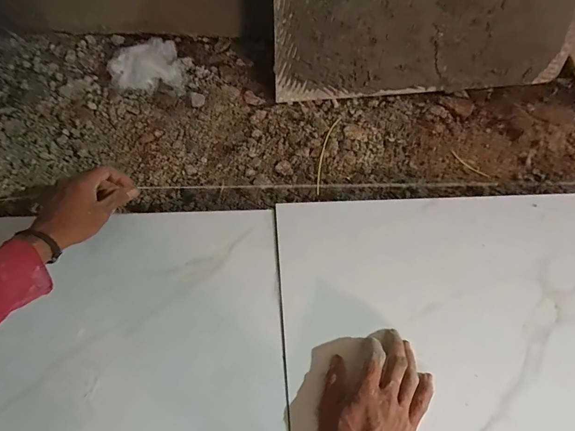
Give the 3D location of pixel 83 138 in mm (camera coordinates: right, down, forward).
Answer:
(-372, -141, 642)

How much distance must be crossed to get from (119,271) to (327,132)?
0.44 meters

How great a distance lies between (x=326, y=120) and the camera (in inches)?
28.13

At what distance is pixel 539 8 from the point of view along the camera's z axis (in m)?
0.69

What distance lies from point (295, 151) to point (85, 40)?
19.93 inches

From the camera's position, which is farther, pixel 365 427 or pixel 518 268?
pixel 518 268

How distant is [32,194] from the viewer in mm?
600

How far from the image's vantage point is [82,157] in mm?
619

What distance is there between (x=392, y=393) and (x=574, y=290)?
316 mm

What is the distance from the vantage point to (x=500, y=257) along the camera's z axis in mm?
540

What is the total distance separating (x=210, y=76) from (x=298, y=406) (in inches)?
24.77

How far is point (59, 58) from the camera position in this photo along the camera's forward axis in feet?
2.33

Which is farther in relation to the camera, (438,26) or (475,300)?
(438,26)

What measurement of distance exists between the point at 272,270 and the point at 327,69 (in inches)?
16.59

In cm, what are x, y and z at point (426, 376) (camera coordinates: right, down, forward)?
(16.6, 19.3, 44.3)

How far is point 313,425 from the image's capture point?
41.2 cm

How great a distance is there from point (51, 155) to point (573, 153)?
931 millimetres

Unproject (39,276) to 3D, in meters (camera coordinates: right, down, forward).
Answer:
(-0.280, 0.069, 0.396)

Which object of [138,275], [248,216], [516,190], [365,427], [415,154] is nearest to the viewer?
[365,427]

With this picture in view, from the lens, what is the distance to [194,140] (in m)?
0.68

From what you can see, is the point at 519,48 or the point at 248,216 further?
the point at 519,48

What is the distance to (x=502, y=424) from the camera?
430 mm

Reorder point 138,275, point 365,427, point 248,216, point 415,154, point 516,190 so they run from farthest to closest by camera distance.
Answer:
point 415,154, point 516,190, point 248,216, point 138,275, point 365,427
